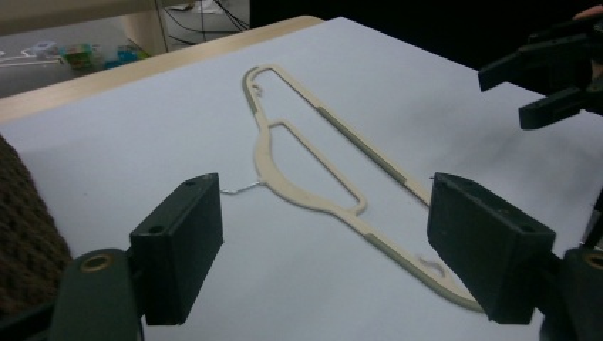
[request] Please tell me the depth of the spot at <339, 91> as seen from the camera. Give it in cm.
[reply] Close to 43.6 cm.
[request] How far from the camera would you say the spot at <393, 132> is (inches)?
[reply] About 14.9 in from the camera.
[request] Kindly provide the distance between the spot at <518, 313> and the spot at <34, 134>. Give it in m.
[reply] Around 0.437 m, point to point.
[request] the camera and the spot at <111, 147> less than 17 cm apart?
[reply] No.
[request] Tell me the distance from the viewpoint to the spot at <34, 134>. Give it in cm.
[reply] That's 33.4 cm.
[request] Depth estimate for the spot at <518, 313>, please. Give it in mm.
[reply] The camera is 70 mm from the spot at <518, 313>.
